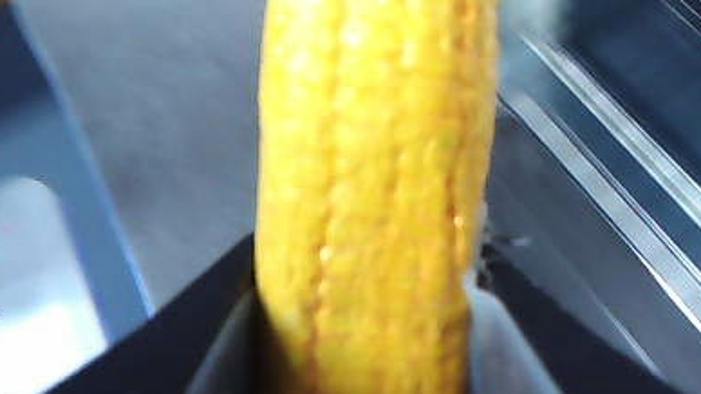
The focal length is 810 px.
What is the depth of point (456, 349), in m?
0.107
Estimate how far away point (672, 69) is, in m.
0.457
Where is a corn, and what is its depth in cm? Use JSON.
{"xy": [376, 102], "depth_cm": 10.0}
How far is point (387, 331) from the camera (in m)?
0.103
